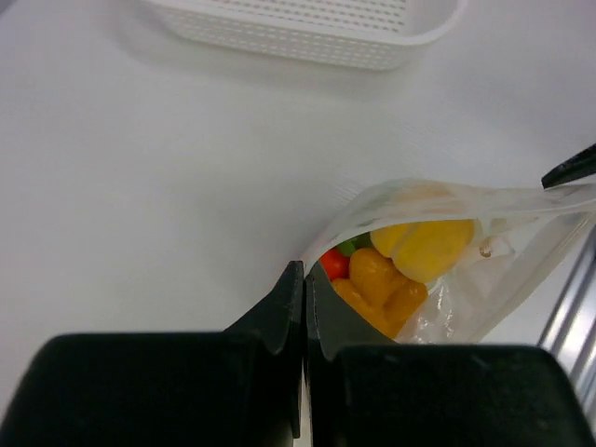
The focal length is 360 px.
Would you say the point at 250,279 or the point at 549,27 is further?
the point at 549,27

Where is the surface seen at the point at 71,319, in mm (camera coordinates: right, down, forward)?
(-230, 95, 358)

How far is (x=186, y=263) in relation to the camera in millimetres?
375

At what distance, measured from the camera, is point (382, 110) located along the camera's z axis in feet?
1.367

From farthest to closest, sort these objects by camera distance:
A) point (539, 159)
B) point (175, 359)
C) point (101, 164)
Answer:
1. point (539, 159)
2. point (101, 164)
3. point (175, 359)

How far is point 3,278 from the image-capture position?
0.360m

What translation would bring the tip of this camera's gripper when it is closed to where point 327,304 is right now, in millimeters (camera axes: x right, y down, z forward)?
(6, 3, -49)

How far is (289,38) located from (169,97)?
148mm

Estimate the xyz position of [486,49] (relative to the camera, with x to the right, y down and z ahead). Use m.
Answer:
(0.224, -0.213, 0.439)

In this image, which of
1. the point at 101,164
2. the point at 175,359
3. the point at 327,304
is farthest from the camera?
the point at 101,164

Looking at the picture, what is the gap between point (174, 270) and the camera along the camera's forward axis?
14.67 inches

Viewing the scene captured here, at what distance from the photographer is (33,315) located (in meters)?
0.357

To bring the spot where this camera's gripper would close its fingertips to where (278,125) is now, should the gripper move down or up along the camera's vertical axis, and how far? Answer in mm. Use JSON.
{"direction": "up", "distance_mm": 129}

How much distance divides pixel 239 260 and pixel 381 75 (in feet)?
0.875

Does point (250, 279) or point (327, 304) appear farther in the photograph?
point (250, 279)

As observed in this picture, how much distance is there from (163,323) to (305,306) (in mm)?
309

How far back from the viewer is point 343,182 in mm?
400

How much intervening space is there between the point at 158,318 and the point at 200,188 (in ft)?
0.459

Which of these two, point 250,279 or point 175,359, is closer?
point 175,359

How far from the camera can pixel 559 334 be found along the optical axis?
0.393 m

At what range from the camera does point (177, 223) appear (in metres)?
0.380

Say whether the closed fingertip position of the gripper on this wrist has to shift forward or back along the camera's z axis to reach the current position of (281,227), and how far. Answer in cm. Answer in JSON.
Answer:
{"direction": "forward", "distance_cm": 23.8}

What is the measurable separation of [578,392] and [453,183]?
0.258 meters

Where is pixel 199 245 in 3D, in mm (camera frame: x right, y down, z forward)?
(-107, 22, 378)

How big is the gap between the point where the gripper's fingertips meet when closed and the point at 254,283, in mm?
236

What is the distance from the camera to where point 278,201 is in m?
0.392

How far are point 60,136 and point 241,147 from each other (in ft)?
0.635
